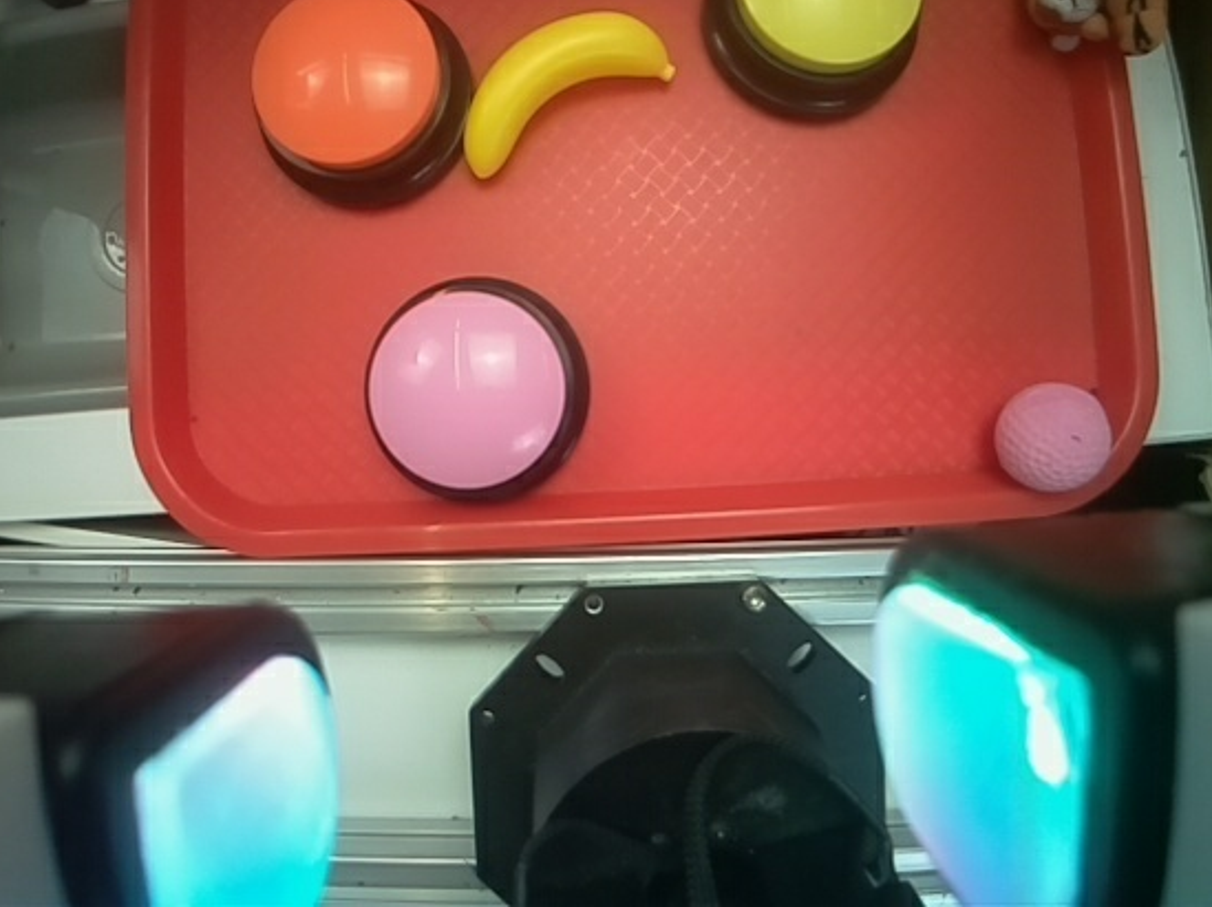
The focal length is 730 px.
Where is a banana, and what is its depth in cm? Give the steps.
Pixel: (553, 76)
Opposite edges: (464, 130), (650, 29)
Span in the image = sqrt((650 - 464)^2 + (130 - 29)^2) = 212 px
Physical span: about 8.1 cm
Depth = focal length * physical span / span in the image = 730 * 8.1 / 212 = 27.9 cm
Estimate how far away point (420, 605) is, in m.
0.278
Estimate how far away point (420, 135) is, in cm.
26.6
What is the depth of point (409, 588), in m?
0.278
